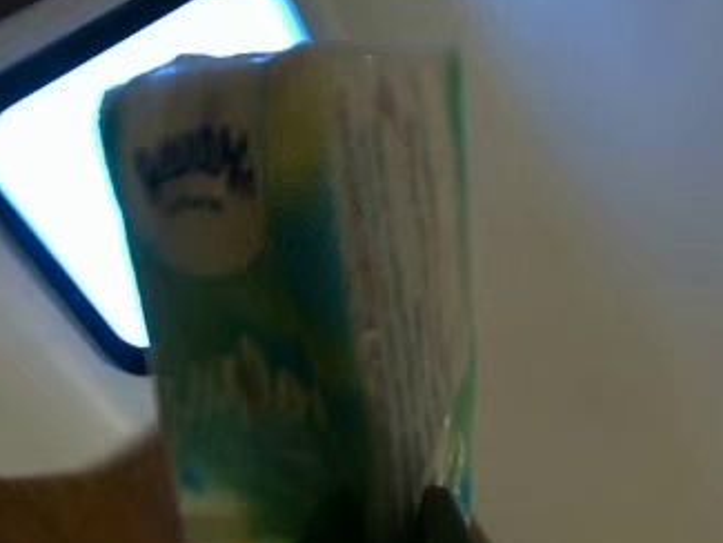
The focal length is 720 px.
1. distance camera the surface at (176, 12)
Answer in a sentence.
The distance from the camera to the surface at (176, 12) is 169 mm.
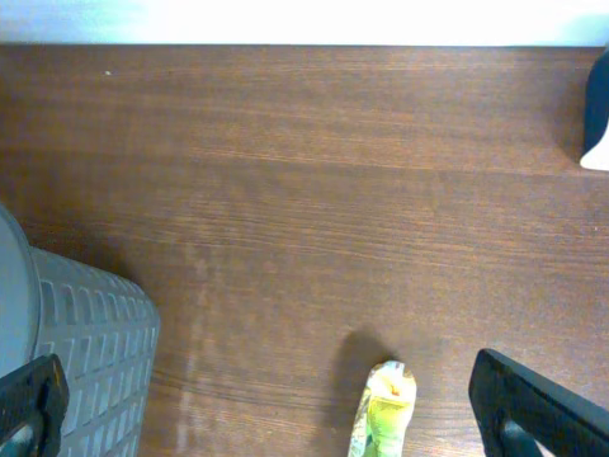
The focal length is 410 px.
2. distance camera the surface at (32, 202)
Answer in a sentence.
The distance from the camera to the surface at (32, 202) is 501 mm.
